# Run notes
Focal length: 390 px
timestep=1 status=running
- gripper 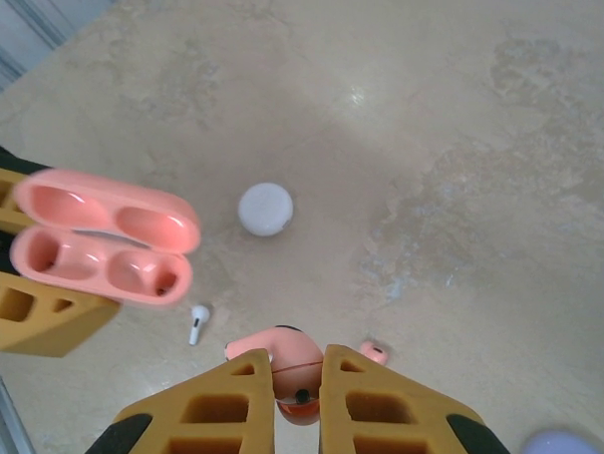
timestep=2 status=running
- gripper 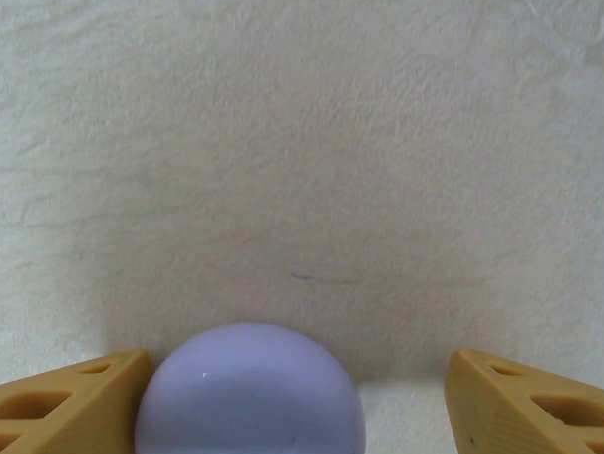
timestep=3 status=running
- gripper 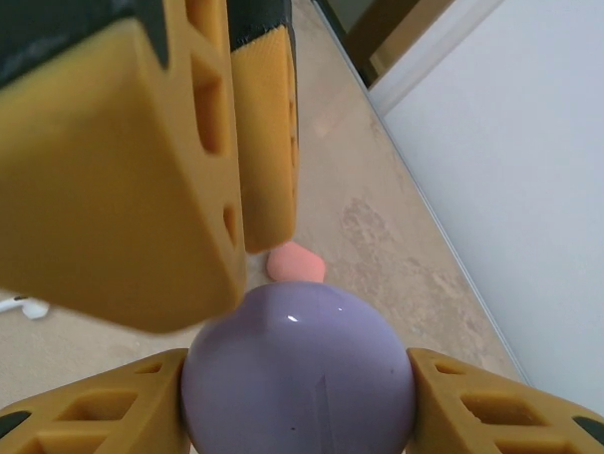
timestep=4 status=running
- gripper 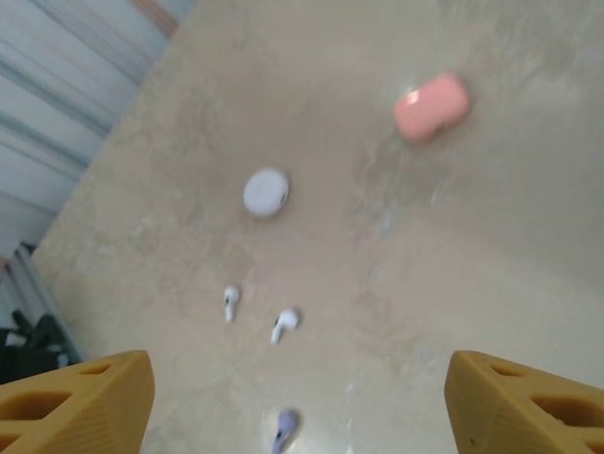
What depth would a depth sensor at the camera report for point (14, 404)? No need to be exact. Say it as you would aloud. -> Seventy millimetres.
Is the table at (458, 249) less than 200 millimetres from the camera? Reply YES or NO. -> NO.
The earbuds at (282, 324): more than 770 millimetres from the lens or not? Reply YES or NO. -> NO.
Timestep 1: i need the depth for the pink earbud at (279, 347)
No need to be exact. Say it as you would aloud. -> Ninety-one millimetres.
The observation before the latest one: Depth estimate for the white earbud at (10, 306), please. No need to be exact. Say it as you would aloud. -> Two hundred forty-three millimetres.
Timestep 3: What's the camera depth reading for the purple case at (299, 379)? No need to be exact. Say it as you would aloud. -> Seventy-two millimetres.
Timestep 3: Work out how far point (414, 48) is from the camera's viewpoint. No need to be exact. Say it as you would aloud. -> Seven hundred nine millimetres.
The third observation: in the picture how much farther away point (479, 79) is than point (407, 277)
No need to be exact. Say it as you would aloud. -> One hundred thirty-four millimetres.
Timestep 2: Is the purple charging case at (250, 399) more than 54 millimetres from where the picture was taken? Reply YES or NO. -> YES.
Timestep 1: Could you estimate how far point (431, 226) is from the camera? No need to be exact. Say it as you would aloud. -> Three hundred thirty millimetres.
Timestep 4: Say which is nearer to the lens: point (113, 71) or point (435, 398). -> Point (435, 398).
